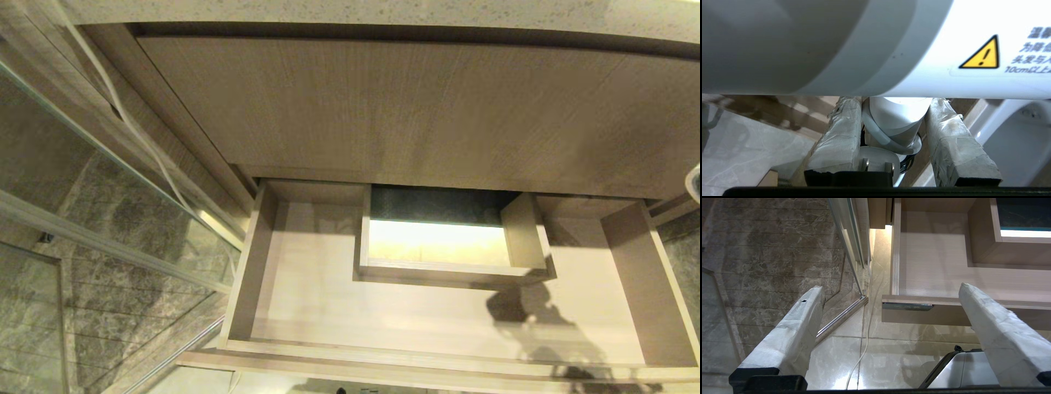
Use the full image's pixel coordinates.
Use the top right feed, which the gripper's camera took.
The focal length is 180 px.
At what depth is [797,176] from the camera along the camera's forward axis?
99.3 centimetres

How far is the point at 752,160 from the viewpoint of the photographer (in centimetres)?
88.3

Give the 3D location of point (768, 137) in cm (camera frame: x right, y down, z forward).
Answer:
(-54.5, 19.1, 87.8)

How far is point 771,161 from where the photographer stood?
0.929 meters

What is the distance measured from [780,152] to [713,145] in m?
0.276

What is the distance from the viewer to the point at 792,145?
954 mm

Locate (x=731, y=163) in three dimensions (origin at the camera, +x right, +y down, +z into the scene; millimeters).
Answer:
(-707, 309, 843)

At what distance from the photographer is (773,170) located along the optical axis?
0.951 metres

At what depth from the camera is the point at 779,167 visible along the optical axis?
0.959m

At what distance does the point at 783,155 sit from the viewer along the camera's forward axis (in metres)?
0.945

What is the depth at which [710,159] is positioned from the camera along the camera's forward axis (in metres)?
0.801
